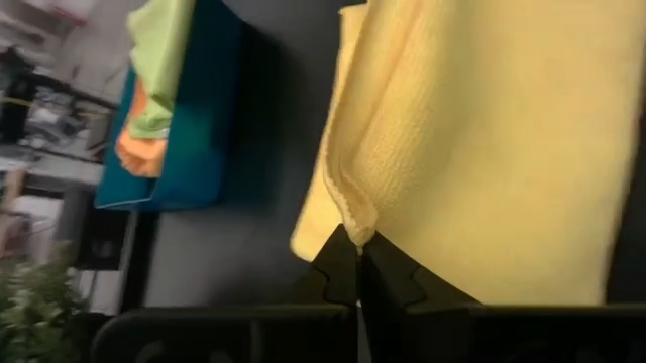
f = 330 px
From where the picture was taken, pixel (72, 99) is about 2623 mm away.
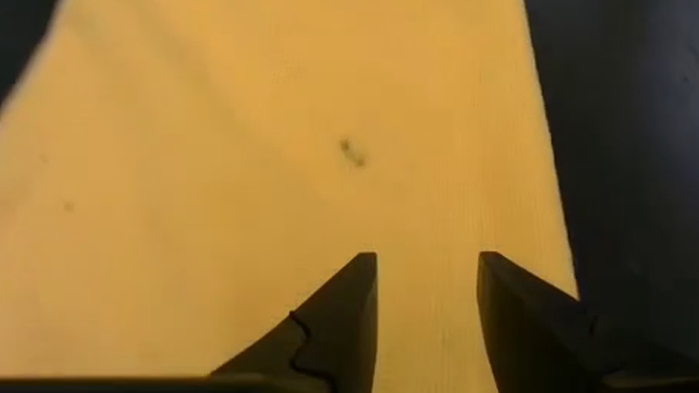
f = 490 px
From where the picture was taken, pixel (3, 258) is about 156 mm away.
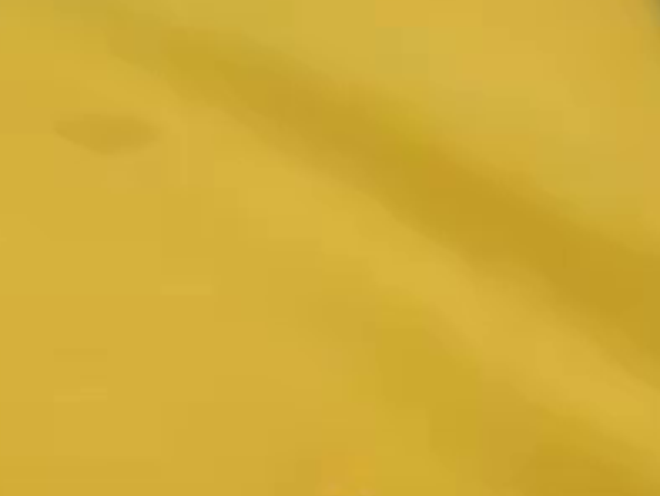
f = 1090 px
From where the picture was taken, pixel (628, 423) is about 184 mm away.
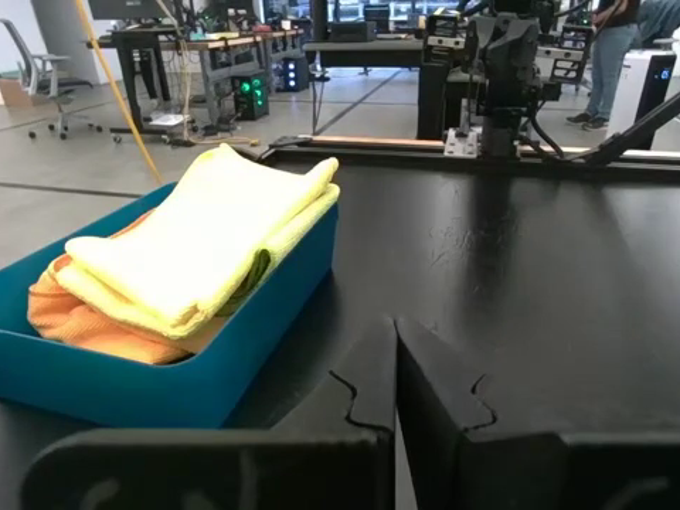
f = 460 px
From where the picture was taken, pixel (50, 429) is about 278 mm away.
